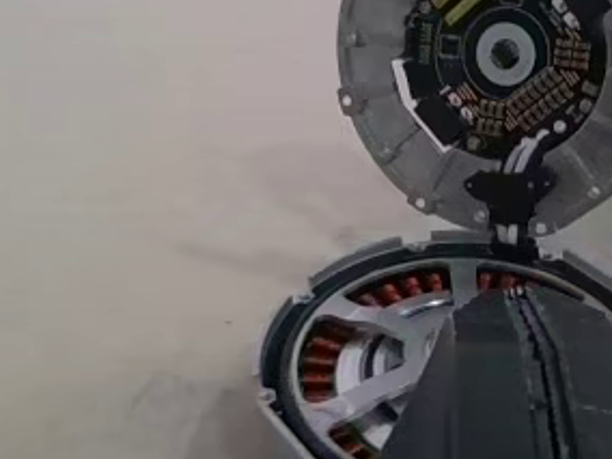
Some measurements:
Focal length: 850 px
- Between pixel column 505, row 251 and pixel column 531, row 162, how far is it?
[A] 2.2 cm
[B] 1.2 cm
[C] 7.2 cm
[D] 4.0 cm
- A
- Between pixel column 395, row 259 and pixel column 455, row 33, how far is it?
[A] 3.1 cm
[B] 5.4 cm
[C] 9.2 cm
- B
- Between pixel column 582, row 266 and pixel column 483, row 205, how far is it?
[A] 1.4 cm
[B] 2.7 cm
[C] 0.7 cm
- B
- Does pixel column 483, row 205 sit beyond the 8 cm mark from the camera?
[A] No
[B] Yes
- B
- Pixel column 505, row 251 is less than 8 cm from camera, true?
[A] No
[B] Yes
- A
